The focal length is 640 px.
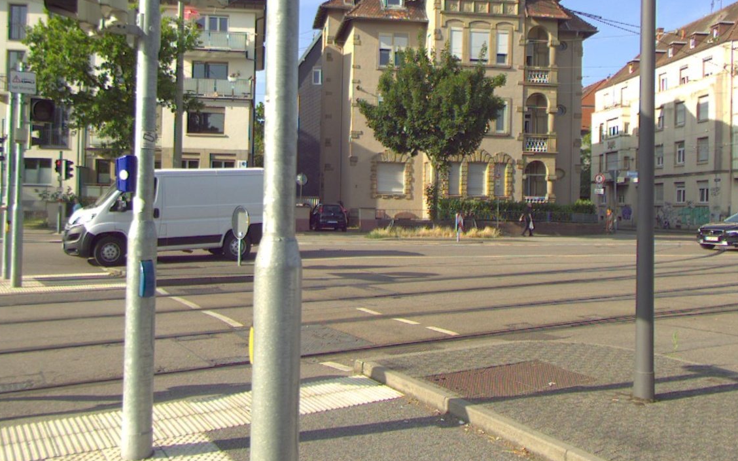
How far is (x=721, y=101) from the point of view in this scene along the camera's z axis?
5164cm

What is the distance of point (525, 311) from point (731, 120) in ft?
164

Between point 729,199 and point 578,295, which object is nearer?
point 578,295

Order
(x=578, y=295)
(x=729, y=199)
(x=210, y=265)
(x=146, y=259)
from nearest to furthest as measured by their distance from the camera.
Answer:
(x=146, y=259) < (x=578, y=295) < (x=210, y=265) < (x=729, y=199)

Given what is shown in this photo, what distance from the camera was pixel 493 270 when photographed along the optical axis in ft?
46.2

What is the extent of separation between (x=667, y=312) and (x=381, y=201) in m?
31.2

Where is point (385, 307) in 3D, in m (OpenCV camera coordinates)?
(0.20, 1.00, 8.78)

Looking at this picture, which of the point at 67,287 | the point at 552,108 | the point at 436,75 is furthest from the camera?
the point at 552,108

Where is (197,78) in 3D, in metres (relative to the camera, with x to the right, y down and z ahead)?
(-9.74, -8.27, 35.49)

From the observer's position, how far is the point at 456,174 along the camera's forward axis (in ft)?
126

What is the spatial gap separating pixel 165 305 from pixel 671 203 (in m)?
57.4

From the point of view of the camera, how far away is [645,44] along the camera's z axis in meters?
4.45

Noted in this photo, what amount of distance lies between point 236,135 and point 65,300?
93.1ft

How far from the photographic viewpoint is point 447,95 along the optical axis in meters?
28.7

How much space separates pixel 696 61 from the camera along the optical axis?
180 ft

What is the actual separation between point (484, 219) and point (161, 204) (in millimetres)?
22619

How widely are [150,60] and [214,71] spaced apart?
42.4 meters

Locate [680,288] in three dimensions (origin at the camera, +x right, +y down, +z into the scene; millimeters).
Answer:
(5391, 944, 11652)

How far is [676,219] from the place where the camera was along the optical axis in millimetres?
57274

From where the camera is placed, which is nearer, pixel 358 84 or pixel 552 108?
pixel 358 84

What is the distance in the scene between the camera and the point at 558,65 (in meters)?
41.4

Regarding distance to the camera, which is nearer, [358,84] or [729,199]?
[358,84]

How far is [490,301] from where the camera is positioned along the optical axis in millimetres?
9515
